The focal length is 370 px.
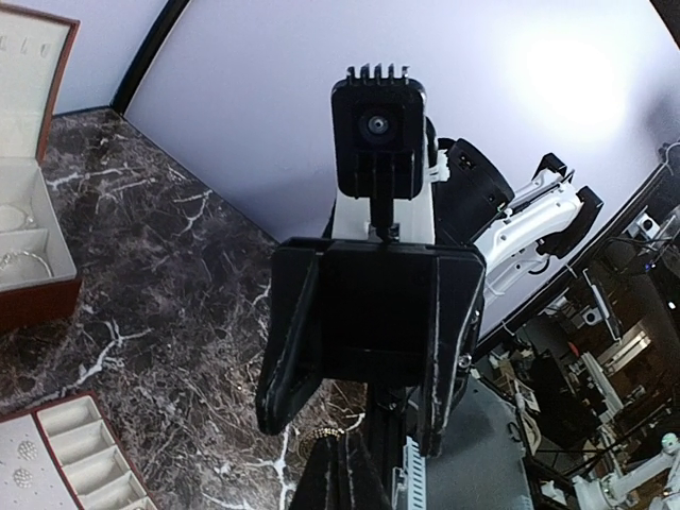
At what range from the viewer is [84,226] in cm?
39.2

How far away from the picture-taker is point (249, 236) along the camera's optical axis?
64.5cm

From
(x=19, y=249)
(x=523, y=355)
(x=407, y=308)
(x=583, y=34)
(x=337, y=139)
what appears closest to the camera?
(x=337, y=139)

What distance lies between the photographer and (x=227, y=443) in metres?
0.333

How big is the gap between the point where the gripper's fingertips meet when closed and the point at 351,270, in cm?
8.4

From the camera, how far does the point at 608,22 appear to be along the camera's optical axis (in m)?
0.475

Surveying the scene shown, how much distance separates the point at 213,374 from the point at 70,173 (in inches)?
14.01

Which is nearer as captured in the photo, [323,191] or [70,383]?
[70,383]

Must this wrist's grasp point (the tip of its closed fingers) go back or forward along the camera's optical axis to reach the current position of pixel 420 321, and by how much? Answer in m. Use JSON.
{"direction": "forward", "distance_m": 0.071}

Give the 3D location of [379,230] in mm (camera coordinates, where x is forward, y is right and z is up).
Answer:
(170, 23, 12)

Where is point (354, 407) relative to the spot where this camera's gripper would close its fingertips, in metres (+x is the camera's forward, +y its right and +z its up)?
(0.408, 0.031, -0.166)

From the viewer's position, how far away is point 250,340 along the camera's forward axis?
46.7cm

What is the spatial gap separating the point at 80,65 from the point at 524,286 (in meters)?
1.009

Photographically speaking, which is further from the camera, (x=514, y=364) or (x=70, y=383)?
(x=514, y=364)

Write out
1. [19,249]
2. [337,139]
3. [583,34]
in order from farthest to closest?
[583,34] → [19,249] → [337,139]

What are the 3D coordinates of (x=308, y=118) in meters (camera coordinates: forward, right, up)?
(0.669, -0.044, 0.265)

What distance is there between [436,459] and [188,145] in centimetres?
77.8

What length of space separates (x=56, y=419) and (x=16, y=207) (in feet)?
0.850

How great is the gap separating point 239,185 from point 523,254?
564 mm

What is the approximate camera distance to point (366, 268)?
0.526 ft

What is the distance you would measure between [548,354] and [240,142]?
12.317 feet

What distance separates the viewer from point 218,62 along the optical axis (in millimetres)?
642

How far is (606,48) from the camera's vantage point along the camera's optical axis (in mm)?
500

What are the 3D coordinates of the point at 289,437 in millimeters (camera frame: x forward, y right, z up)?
(391, -49, -212)

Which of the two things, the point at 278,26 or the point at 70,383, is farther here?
the point at 278,26

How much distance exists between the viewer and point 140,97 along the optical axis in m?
0.690

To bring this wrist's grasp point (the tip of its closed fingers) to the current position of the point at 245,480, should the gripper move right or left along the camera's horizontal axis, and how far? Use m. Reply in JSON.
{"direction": "left", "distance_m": 0.088}
